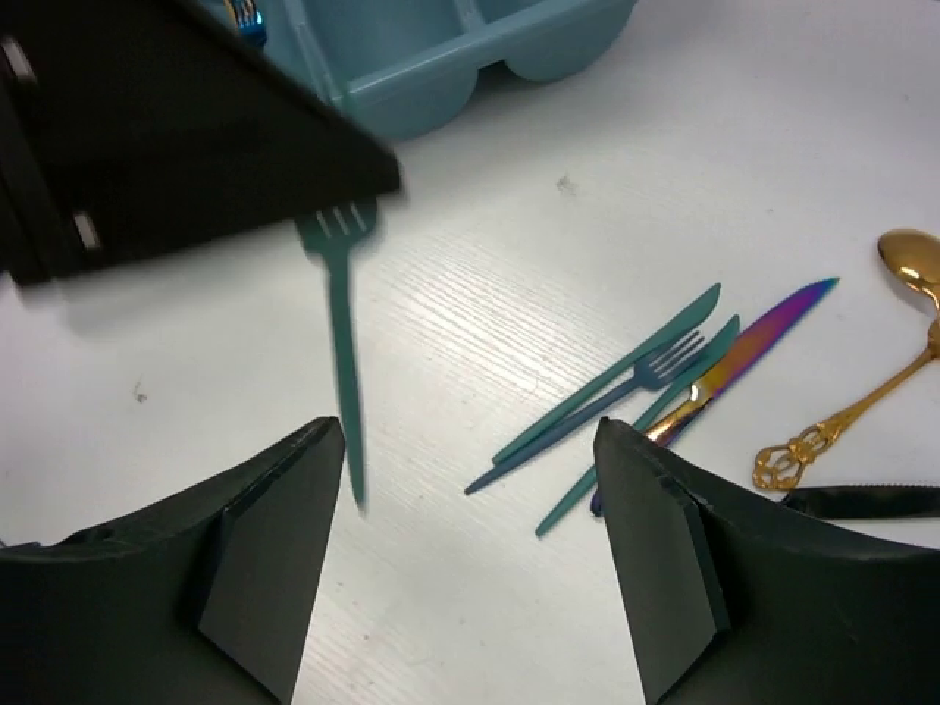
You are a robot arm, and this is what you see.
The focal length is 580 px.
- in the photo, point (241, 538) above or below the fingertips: Below
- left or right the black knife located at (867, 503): Right
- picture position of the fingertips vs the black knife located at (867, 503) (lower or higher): Higher
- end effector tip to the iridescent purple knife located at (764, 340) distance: 0.28 m
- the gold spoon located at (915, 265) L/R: Right
